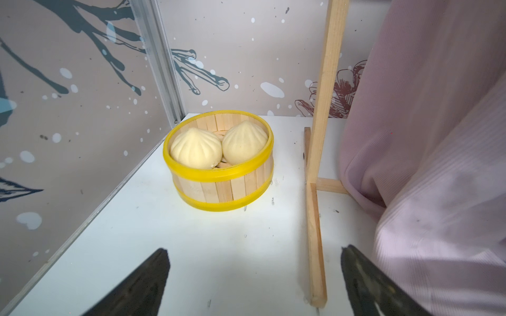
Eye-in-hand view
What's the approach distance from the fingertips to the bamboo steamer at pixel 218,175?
11.4 centimeters.

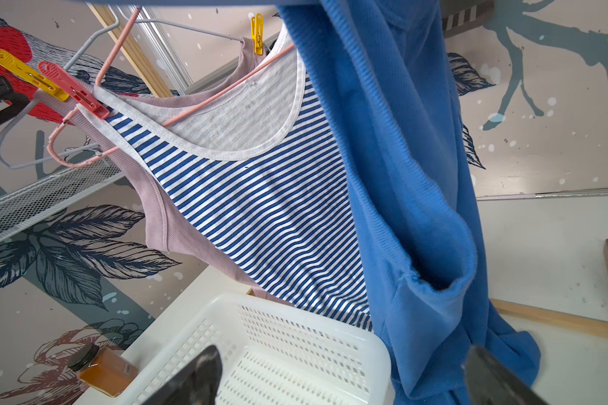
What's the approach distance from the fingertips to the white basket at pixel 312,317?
17.4 centimeters.

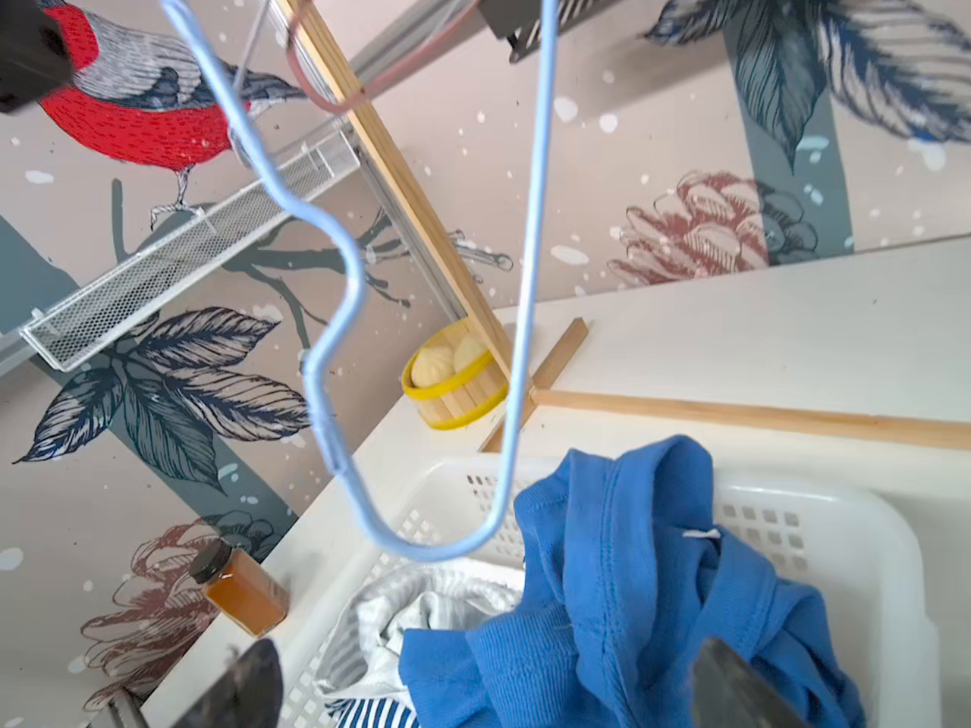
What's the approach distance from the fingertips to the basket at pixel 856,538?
12.5 centimeters.

